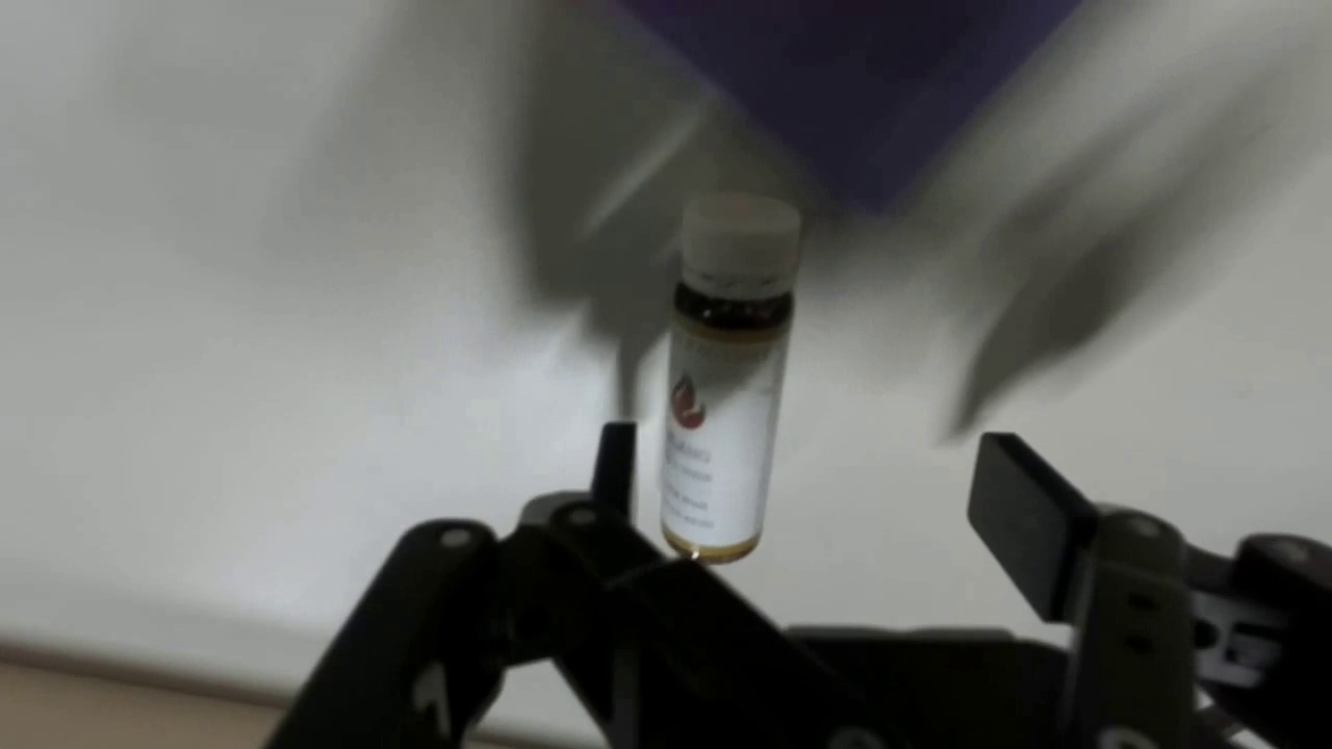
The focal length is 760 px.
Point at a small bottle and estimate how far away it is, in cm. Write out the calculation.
Location: (722, 447)
Endpoints: (669, 372), (781, 385)
Apparent span = sqrt((781 - 669)**2 + (385 - 372)**2) = 113 px
Physical span ~ 2.3 cm
Distance = focal length * physical span / apparent span = 760 * 2.3 / 113 = 15.5 cm
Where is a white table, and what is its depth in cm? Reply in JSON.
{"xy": [312, 417], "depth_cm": 17.9}
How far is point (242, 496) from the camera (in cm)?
19.0
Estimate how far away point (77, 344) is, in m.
0.17
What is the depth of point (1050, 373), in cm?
18.0
